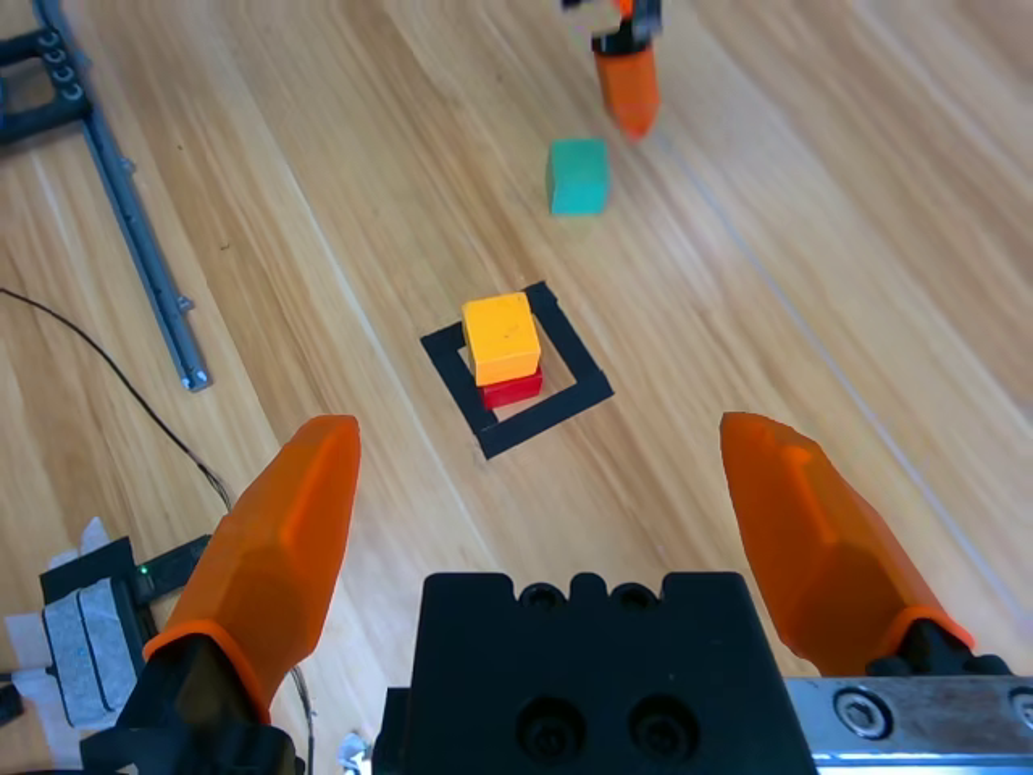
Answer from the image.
What does the green cube at (578, 176) measure across? 4.6 cm
